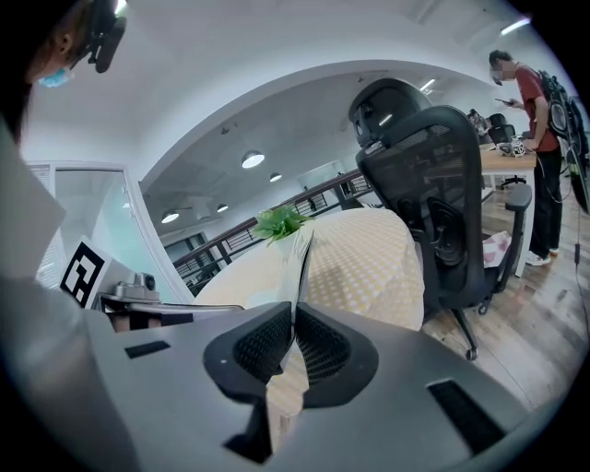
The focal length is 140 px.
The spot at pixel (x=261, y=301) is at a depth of 30.5 cm.
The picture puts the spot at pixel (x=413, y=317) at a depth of 24.2 cm.
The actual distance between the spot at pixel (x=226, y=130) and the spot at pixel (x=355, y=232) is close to 348.1 cm.
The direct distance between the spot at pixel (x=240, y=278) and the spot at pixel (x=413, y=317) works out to 60.5 cm.
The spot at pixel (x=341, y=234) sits 52.0 cm from the camera.
